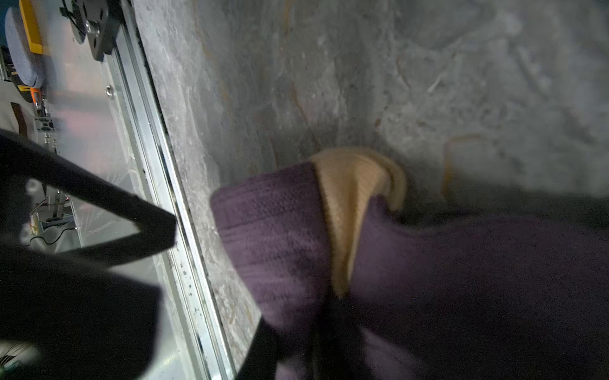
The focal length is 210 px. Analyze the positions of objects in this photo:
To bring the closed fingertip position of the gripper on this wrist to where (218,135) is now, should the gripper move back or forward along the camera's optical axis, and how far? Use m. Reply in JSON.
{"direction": "forward", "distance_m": 0.033}

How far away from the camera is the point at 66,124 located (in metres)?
0.391

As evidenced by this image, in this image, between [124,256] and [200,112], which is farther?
[200,112]

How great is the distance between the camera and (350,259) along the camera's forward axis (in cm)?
6.9

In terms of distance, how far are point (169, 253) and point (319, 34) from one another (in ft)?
0.657

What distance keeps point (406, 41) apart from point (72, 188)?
134 mm

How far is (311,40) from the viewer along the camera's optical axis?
0.082 meters

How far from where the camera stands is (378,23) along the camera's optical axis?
2.67 inches

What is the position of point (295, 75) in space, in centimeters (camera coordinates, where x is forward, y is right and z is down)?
(8.9, 0.1, -4.3)

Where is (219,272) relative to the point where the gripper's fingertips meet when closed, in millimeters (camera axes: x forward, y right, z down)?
(54, -51, 6)

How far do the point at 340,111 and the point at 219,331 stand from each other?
0.550ft

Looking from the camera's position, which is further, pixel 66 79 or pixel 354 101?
pixel 66 79

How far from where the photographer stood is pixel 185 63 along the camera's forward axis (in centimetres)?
13.7

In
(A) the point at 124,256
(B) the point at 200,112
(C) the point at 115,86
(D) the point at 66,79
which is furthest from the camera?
(D) the point at 66,79

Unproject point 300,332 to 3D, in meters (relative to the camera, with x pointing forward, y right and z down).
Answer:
(0.067, 0.002, 0.044)

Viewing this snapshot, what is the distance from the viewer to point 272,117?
0.328 ft

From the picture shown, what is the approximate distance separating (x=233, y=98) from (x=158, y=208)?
64mm

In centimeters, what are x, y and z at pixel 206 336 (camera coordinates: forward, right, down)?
(17.3, -7.0, 11.5)

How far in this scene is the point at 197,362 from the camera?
0.192 m

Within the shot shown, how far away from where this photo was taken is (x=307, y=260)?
0.067 meters

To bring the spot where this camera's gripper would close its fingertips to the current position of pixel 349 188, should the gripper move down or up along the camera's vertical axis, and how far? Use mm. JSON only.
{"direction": "up", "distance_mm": 49}

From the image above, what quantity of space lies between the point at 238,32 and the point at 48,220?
38.07 inches

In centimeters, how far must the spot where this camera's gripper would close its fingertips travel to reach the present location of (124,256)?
7.8

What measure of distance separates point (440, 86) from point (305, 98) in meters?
0.046

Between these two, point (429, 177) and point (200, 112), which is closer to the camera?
point (429, 177)

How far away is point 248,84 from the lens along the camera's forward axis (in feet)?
0.348

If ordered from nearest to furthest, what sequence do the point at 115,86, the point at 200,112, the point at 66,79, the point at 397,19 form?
the point at 397,19 → the point at 200,112 → the point at 115,86 → the point at 66,79
